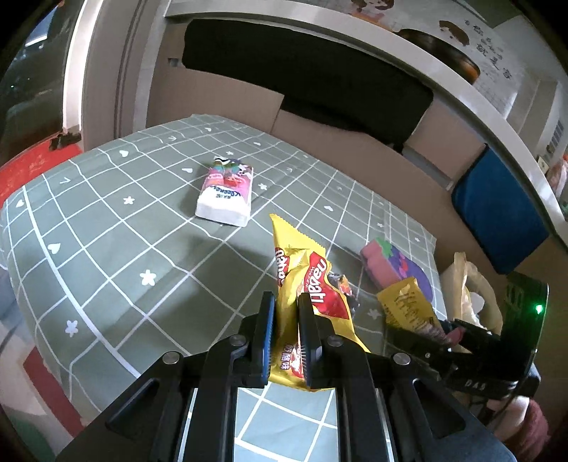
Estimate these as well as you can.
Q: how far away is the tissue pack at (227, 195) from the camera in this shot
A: 21.1 centimeters.
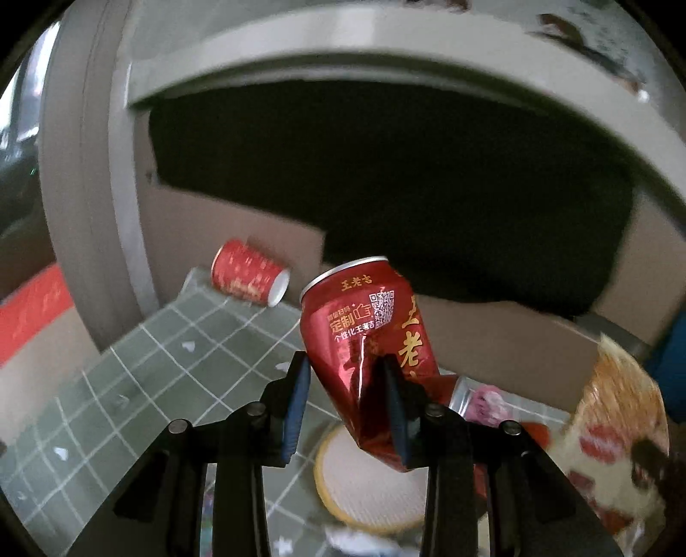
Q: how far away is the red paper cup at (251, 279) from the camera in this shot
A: 29.9 centimeters.
